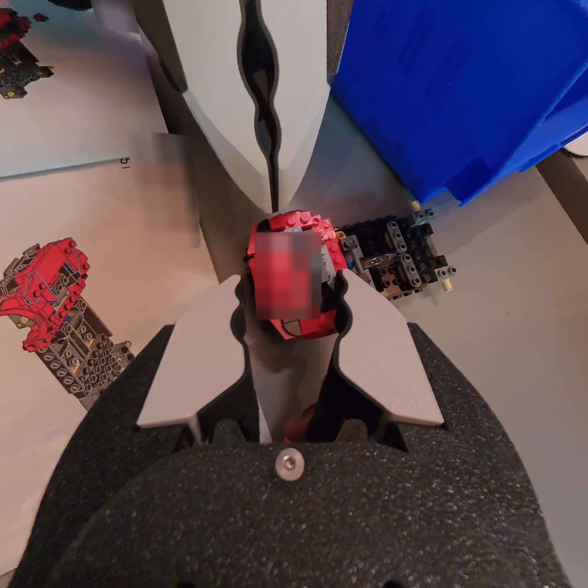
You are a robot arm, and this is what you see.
Question: Which one is less deep in the scene, the spot at pixel (509, 219) or the spot at pixel (435, 115)?
Answer: The spot at pixel (435, 115)

Question: Compute the depth of the spot at pixel (344, 463) in camera coordinates. Report lengths in millimetres.
Answer: ~50 millimetres

Question: Please determine how far apart the spot at pixel (353, 279) and the spot at pixel (246, 354) are. Report lengths in millimetres.
Answer: ~63 millimetres

